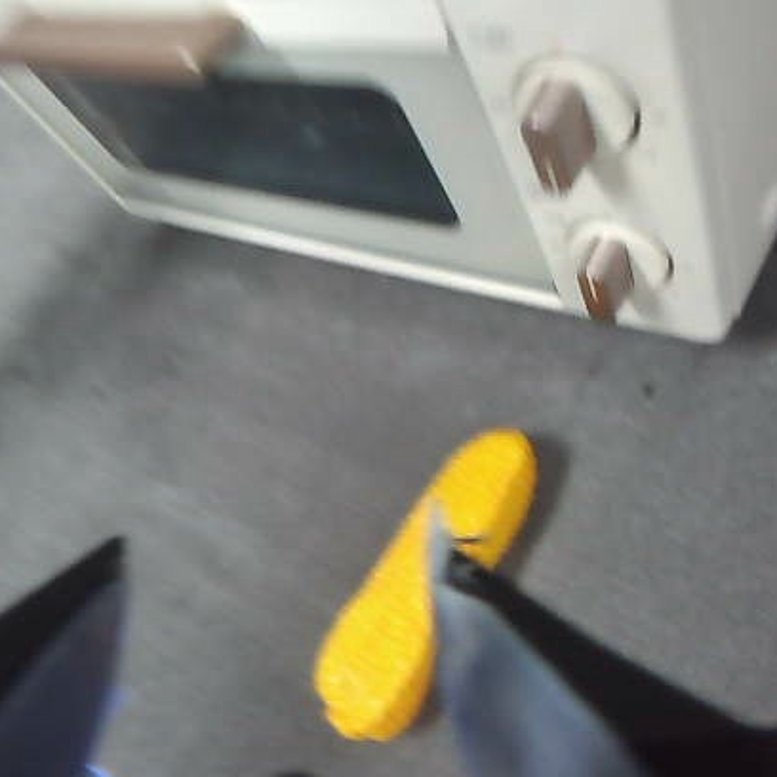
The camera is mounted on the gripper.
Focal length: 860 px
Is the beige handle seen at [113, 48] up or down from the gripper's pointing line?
Up.
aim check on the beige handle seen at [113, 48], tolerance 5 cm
No.
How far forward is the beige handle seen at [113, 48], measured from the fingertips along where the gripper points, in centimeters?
Approximately 21.2 cm.
